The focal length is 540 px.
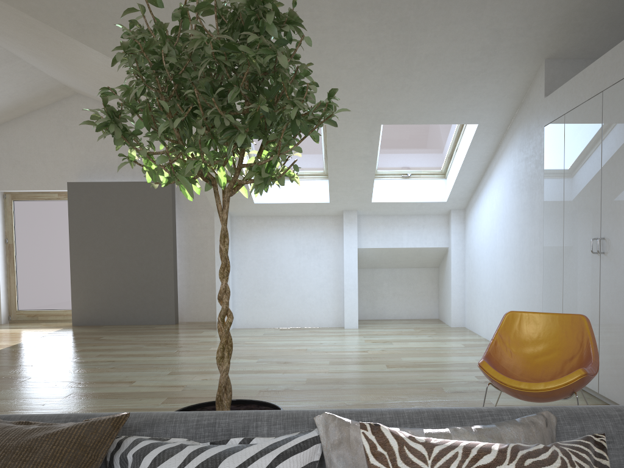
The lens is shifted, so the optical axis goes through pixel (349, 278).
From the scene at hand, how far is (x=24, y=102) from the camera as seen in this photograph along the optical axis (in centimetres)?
821

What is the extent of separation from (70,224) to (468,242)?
19.9 feet

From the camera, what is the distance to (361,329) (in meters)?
7.74

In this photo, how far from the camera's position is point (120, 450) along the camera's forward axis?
137cm

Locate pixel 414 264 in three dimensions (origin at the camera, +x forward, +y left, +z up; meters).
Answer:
(8.69, -1.05, 0.24)

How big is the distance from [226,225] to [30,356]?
17.2ft

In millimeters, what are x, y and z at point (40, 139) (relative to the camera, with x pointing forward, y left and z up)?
(8647, 4939, 2223)

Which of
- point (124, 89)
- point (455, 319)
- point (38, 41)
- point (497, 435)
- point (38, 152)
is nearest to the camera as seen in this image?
point (497, 435)

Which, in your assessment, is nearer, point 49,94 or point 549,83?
point 549,83

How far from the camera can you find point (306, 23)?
4457mm

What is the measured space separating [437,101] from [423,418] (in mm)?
4589

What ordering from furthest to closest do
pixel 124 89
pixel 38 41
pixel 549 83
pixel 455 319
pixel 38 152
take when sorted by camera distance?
pixel 38 152, pixel 455 319, pixel 38 41, pixel 549 83, pixel 124 89

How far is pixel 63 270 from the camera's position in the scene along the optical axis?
897 centimetres

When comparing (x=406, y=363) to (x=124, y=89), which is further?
(x=406, y=363)

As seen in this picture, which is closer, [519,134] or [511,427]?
[511,427]

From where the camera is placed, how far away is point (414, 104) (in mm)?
5499

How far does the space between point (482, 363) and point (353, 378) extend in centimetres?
185

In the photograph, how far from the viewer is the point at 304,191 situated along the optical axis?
755cm

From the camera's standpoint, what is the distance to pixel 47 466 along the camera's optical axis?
48.9 inches

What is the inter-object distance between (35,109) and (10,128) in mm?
525

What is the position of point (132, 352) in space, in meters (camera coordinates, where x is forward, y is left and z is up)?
(6.16, 2.47, -0.84)

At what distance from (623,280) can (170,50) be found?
3148 mm

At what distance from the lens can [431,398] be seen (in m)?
4.11
